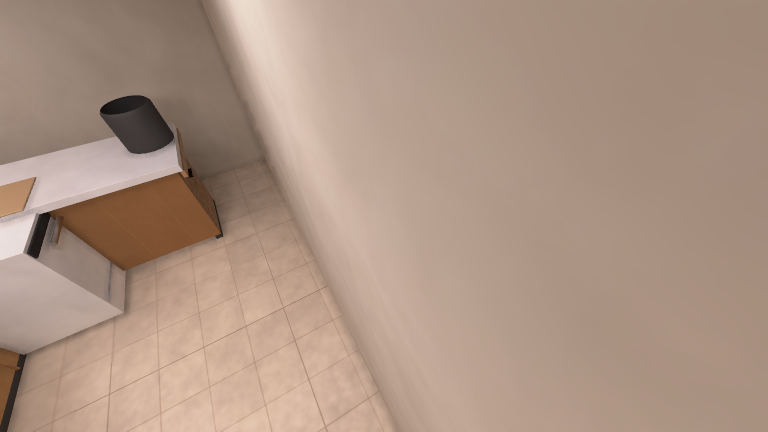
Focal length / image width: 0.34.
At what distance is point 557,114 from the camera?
13.1 cm

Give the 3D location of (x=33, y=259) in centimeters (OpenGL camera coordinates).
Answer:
(-210.1, -26.1, -170.0)

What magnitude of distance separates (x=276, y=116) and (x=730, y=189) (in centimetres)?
110.7

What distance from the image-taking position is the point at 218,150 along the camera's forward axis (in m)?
3.26

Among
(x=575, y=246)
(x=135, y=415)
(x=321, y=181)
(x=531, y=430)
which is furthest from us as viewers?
(x=135, y=415)

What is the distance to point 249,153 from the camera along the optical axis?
11.376 ft

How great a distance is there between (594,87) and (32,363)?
344.9 centimetres

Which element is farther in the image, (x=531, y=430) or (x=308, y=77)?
(x=308, y=77)

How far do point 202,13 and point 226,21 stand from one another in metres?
1.73

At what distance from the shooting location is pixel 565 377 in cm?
19.7

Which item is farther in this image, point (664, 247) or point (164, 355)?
point (164, 355)

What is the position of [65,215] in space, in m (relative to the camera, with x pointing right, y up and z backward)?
(-2.249, 0.004, -2.003)

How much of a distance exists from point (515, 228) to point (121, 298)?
3.16 metres

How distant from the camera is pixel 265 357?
204.8 cm

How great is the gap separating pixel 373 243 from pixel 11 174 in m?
3.14

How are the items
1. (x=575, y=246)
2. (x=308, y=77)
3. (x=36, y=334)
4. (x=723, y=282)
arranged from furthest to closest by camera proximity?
(x=36, y=334), (x=308, y=77), (x=575, y=246), (x=723, y=282)

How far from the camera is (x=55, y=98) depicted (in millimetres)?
2337

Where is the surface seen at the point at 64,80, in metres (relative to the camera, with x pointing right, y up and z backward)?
(-2.587, 1.097, -2.297)

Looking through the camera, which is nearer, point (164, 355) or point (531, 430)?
point (531, 430)

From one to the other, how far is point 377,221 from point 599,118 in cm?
34.3

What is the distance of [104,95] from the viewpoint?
247.4cm

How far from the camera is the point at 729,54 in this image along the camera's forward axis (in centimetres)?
8.1

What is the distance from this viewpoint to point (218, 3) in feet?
4.13
